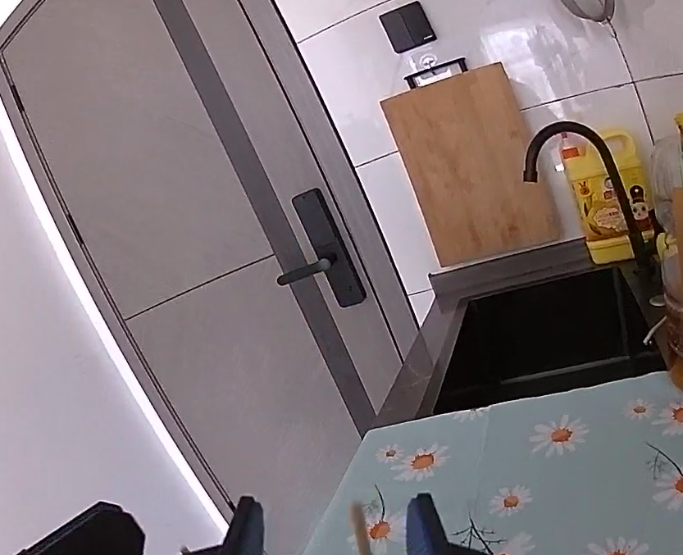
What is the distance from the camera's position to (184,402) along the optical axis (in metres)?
1.481

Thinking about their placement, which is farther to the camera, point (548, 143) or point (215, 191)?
point (215, 191)

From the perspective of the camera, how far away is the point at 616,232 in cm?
82.0

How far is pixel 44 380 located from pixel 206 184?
2.415ft

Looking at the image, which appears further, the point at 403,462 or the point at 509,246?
the point at 509,246

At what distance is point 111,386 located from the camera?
1459 millimetres

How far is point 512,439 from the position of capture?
1.601ft

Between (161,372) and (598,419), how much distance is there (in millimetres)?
1315

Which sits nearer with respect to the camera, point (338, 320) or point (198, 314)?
point (338, 320)

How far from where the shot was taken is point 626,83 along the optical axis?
0.796 metres

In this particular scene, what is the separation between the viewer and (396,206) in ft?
3.451

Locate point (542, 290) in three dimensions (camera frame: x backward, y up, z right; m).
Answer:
(-0.893, -0.012, 0.373)

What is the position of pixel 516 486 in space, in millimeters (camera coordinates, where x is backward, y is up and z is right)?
(-418, -187, 165)

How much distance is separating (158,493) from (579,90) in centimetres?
162.6

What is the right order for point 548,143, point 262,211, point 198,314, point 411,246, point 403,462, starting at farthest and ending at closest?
point 198,314 > point 262,211 > point 411,246 > point 548,143 > point 403,462

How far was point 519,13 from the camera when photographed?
822 mm

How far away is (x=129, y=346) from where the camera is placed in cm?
147.3

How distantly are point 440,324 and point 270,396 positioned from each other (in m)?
0.646

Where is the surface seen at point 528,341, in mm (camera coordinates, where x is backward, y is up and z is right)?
(-929, -113, 363)

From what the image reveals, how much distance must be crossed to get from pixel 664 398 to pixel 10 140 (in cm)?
176.6

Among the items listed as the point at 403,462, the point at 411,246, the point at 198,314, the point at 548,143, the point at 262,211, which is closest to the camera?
the point at 403,462

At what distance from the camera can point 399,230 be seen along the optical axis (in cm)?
106.6

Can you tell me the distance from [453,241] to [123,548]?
3.098 ft
